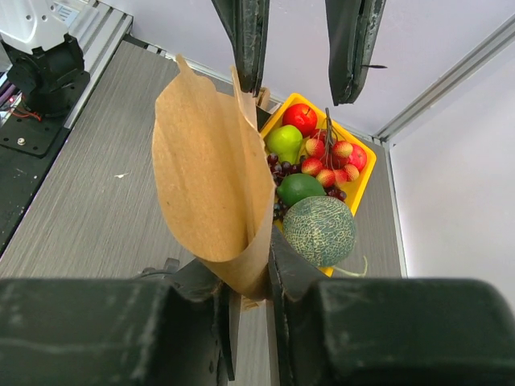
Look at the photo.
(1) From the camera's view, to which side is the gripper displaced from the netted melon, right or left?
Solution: left
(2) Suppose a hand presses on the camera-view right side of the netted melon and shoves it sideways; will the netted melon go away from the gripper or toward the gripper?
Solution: toward the gripper
